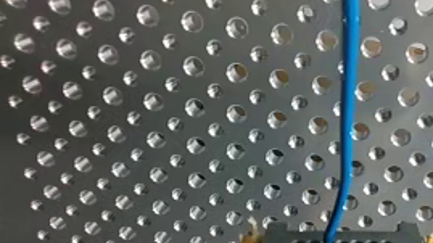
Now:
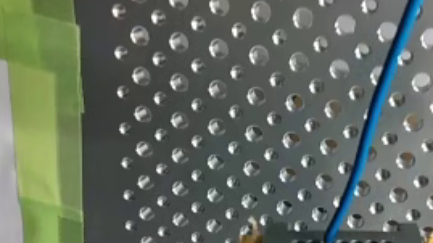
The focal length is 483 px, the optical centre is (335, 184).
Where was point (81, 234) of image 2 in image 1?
out of view
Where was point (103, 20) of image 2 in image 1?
out of view
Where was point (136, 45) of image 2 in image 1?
out of view
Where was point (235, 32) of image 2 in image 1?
out of view
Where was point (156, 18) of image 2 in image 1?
out of view
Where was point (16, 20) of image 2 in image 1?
out of view
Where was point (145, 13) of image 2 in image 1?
out of view
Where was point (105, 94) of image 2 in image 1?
out of view
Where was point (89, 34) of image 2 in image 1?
out of view
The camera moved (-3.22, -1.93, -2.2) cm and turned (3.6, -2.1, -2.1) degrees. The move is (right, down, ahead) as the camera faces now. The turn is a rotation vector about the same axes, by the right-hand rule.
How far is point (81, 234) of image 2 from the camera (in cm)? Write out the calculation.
Same point in image 1: out of view, so can't triangulate
Estimated depth ≈ 29.5 cm
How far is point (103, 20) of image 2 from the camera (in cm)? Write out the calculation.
Same point in image 1: out of view, so can't triangulate
Estimated depth ≈ 23.9 cm
